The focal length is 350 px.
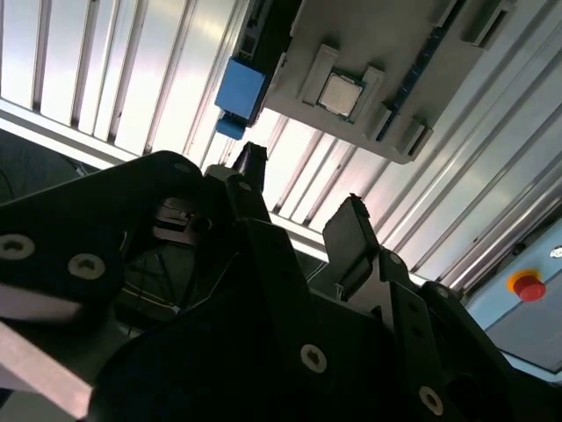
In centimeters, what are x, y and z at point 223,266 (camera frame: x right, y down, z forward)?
(-1.5, 1.6, 9.4)

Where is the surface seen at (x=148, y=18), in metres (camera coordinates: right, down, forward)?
(-0.119, -0.175, 0.315)

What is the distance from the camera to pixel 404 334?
8.1cm

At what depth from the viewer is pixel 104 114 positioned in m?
0.365

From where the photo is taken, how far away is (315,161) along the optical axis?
0.382m

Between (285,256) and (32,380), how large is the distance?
55 millimetres

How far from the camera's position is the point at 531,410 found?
0.082m

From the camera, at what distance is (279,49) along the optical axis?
0.181m

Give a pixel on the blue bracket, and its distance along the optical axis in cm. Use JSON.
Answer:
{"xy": [239, 87], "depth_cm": 18.8}

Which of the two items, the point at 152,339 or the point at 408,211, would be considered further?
the point at 408,211

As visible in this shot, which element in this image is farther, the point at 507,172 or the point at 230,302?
the point at 507,172

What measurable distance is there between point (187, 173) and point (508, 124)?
366 millimetres

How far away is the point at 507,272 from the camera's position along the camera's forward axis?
40.2 centimetres

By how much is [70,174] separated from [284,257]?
1505mm

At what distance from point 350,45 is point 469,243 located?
28.2cm

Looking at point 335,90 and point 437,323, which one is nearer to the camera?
point 437,323

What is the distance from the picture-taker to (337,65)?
320mm

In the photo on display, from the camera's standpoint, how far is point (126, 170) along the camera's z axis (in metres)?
0.093
